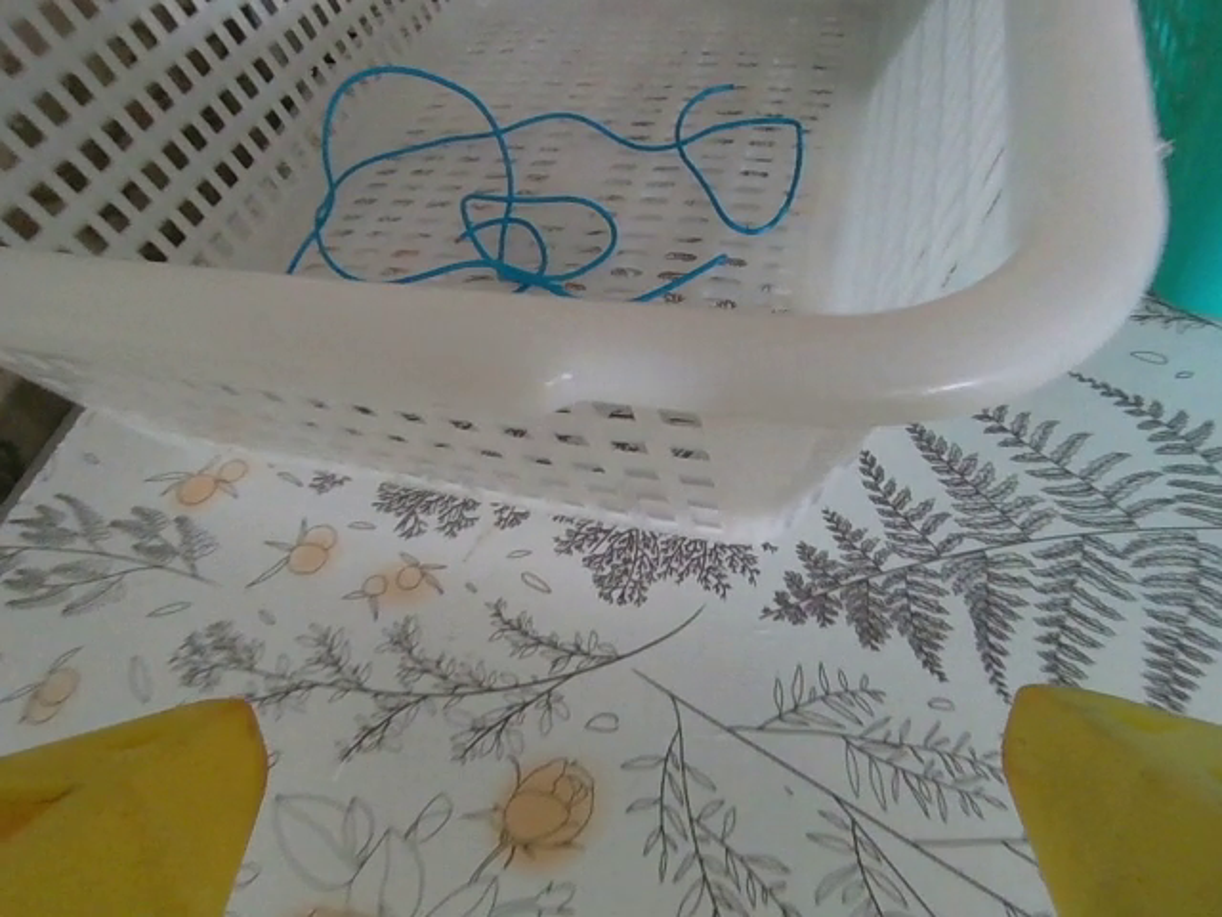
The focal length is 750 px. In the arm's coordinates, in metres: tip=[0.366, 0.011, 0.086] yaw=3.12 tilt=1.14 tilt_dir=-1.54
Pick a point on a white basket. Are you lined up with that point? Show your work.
White basket: pixel (1028, 180)
Where the gripper would land if lowered straight down: (668, 850)
Error right in the picture ≈ 0.056 m
Error up in the picture ≈ 0.053 m
Picture right, in the arm's axes = (cos(yaw), sin(yaw)) = (cos(3.12), sin(3.12)) = (-1.000, 0.022)
Picture up, in the arm's axes = (-sin(yaw), cos(yaw)) = (-0.022, -1.000)
Move = error right × picture right + error up × picture up = 0.056 × (-1.000, 0.022) + 0.053 × (-0.022, -1.000) = (-0.057, -0.052) m
New position = tip + move = (0.366, 0.011) + (-0.057, -0.052) = (0.309, -0.041) m
Distance to move = √((-0.057)² + (-0.052)²) = 0.077 m
Lined up (within 0.02 m)? 0.077 ≥ 0.02, so no
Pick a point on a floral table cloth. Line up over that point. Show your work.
Floral table cloth: pixel (527, 711)
Where the gripper would land if lowered straight down: (668, 850)
Error right in the picture ≈ -0.030 m
Error up in the picture ≈ 0.028 m
Picture right, in the arm's axes = (cos(yaw), sin(yaw)) = (cos(3.12), sin(3.12)) = (-1.000, 0.022)
Picture up, in the arm's axes = (-sin(yaw), cos(yaw)) = (-0.022, -1.000)
Move = error right × picture right + error up × picture up = -0.030 × (-1.000, 0.022) + 0.028 × (-0.022, -1.000) = (0.029, -0.029) m
New position = tip + move = (0.366, 0.011) + (0.029, -0.029) = (0.395, -0.018) m
Distance to move = √(0.029² + (-0.029)²) = 0.041 m
Lined up already (within 0.02 m)? 0.041 ≥ 0.02, so no
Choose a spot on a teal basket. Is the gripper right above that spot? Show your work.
Teal basket: pixel (1194, 205)
Where the gripper would land if lowered straight down: (668, 850)
Error right in the picture ≈ 0.140 m
Error up in the picture ≈ 0.132 m
Picture right, in the arm's axes = (cos(yaw), sin(yaw)) = (cos(3.12), sin(3.12)) = (-1.000, 0.022)
Picture up, in the arm's axes = (-sin(yaw), cos(yaw)) = (-0.022, -1.000)
Move = error right × picture right + error up × picture up = 0.140 × (-1.000, 0.022) + 0.132 × (-0.022, -1.000) = (-0.143, -0.129) m
New position = tip + move = (0.366, 0.011) + (-0.143, -0.129) = (0.223, -0.118) m
Distance to move = √((-0.143)² + (-0.129)²) = 0.193 m
Lined up (within 0.02 m)? 0.193 ≥ 0.02, so no
